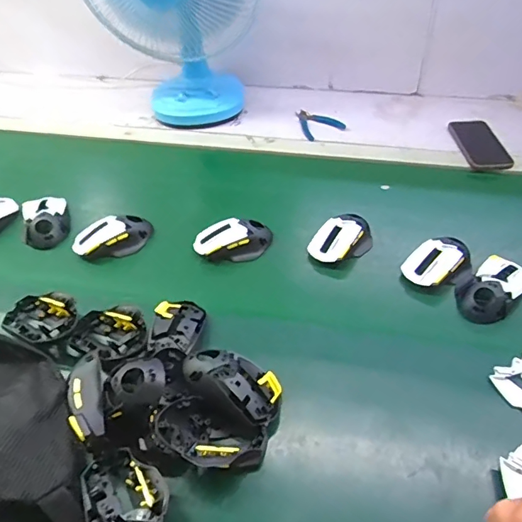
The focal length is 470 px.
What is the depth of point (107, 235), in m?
0.714
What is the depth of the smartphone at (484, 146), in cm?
90.7
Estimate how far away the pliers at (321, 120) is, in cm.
98.9
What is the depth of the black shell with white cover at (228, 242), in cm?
71.8
